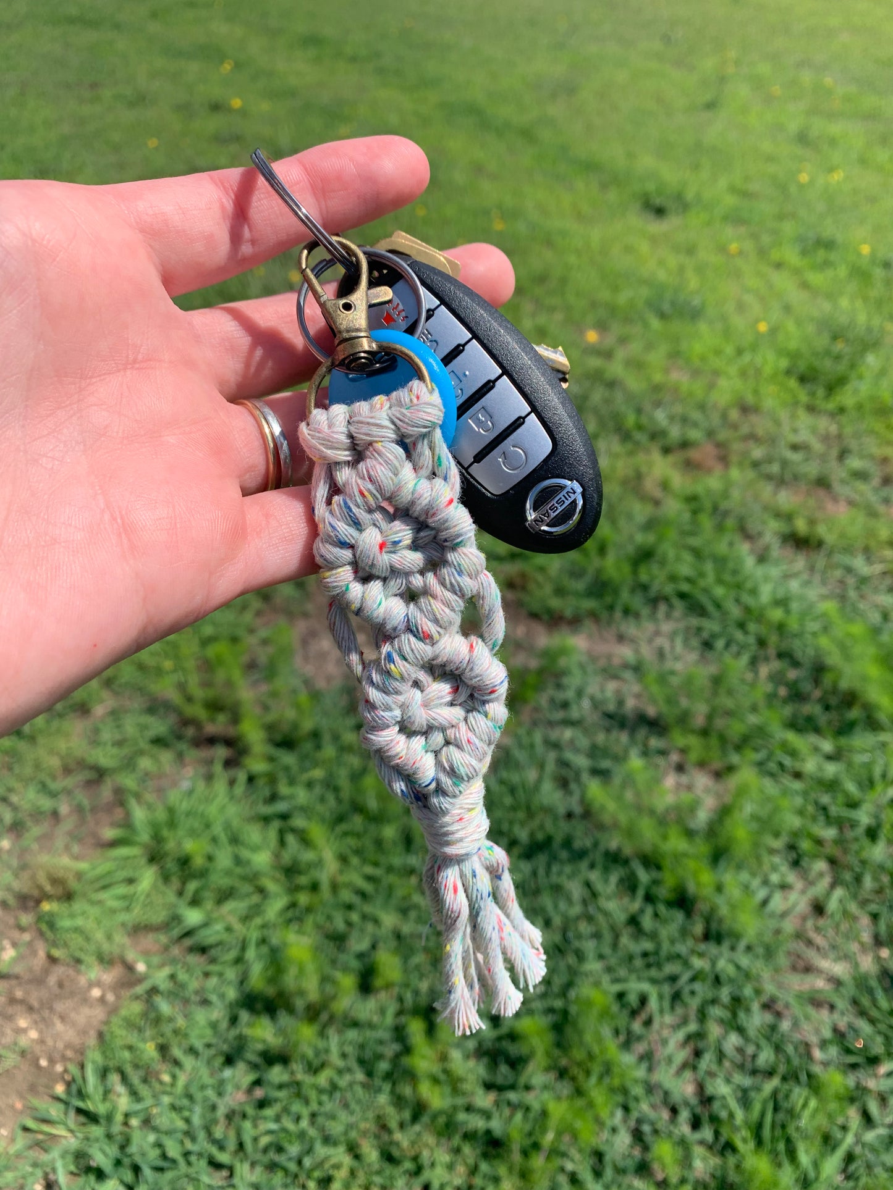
Between the macrame keychain at (436, 554) and the silver ring on finger at (272, 443), the lens is nearest to the macrame keychain.
Along the camera's viewing axis, the metal split ring at (373, 257) is 204mm out.
The depth gap between the spot at (479, 451) and the farther spot at (171, 866) is 71mm.
The direct distance between the spot at (171, 866) and the macrame keychain at (436, 554) works out to 145mm.
Relative to the camera, the spot at (538, 786) sits at a depth of 285mm.
The camera sees the spot at (482, 938) at a depth of 184mm.
